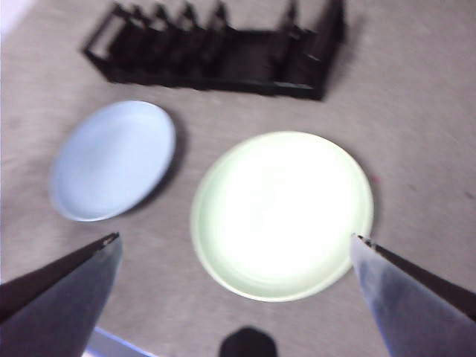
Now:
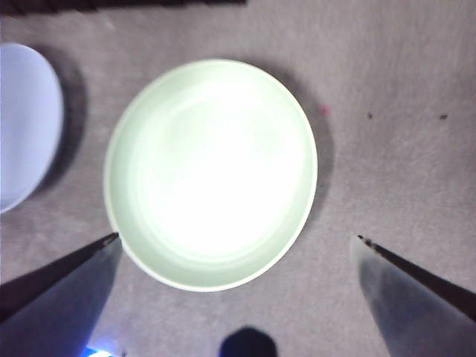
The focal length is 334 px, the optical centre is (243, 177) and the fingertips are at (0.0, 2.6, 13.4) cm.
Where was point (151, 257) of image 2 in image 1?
[218, 269]
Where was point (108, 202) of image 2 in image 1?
[194, 222]
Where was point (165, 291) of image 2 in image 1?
[225, 299]
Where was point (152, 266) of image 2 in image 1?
[218, 274]
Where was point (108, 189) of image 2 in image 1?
[195, 212]
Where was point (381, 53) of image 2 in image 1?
[424, 146]
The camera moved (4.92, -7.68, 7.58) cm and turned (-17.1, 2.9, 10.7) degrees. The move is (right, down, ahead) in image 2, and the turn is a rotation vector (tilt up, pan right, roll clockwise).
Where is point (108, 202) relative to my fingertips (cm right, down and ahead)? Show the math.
Same point in image 1: (194, 222)
Lens distortion: small
Corrected for the turn = (194, 222) rotated by (17.1, -2.9, -10.7) degrees = (176, 132)
Shift in y = 132 - 202 = -70 px
Pixels from centre = 132 - 177 = -45 px
Depth = (focal length * move down - pixels from centre * move ahead) / shift = (334 * (-7.68) - (-45) * 7.58) / (-70) = (-2565.12 - (-341.1)) / (-70) = -2224.02 / (-70) = 31.8 cm
Right of the camera = (x - centre x) * depth / focal length = (108 - 243) * 31.8 / 334 = -12.9 cm
Down from the camera = (y - centre y) * depth / focal length = (202 - 177) * 31.8 / 334 = 2.4 cm
Offset = (right, down, depth) - fingertips = (-12.9, 2.4, 31.8) - (0.0, 2.6, 13.4) = (-12.9, -0.2, 18.4) cm
Is that point where the fingertips would close? no
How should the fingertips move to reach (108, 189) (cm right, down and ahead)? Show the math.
Same point in image 1: (195, 212)
Lens distortion: small
Corrected for the turn = (195, 212) rotated by (17.1, -2.9, -10.7) degrees = (175, 122)
Shift in x = 175 - 108 = 67 px
Pixels from centre = 175 - 243 = -68 px
Depth = (focal length * move right - pixels from centre * move ahead) / shift = (334 * 4.92 - (-68) * 7.58) / 67 = (1643.28 - (-515.44)) / 67 = 2158.72 / 67 = 32.2 cm
Right of the camera = (x - centre x) * depth / focal length = (108 - 243) * 32.2 / 334 = -13.0 cm
Down from the camera = (y - centre y) * depth / focal length = (189 - 177) * 32.2 / 334 = 1.2 cm
Offset = (right, down, depth) - fingertips = (-13.0, 1.2, 32.2) - (0.0, 2.6, 13.4) = (-13.0, -1.4, 18.8) cm
Is that point where the fingertips would close? no
